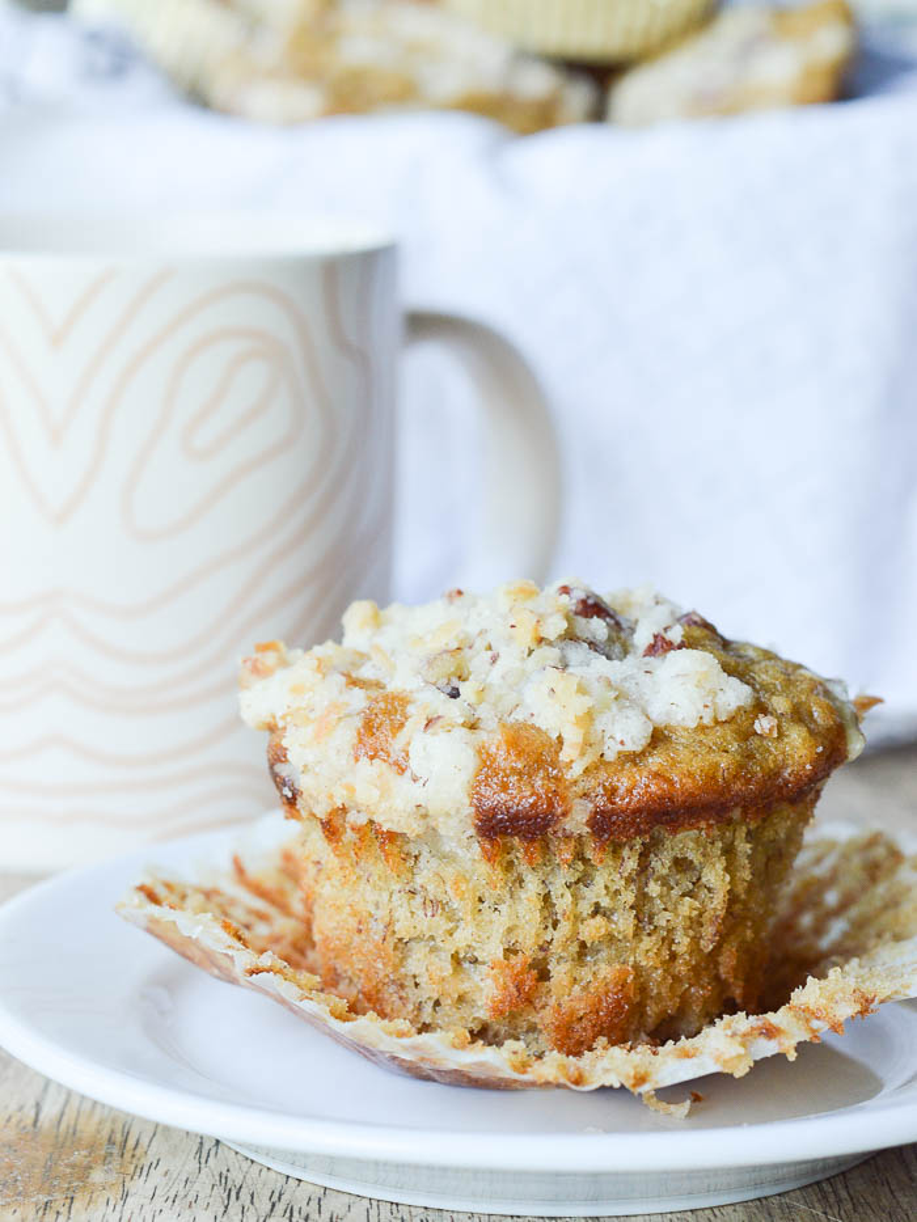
Checking the muffin at pixel column 545, row 808 against point column 239, row 414, the farther from the camera turns out to be point column 239, row 414.
Looking through the camera, the muffin base at pixel column 549, row 929 is about 307 mm away.
From where the picture was taken, the golden muffin top at pixel column 540, row 717 is about 301 mm away.
Of point column 656, row 990 and point column 155, row 465, the one farther from the camera is point column 155, row 465.
Point column 548, row 985 lies at roughly 309 mm from the camera.
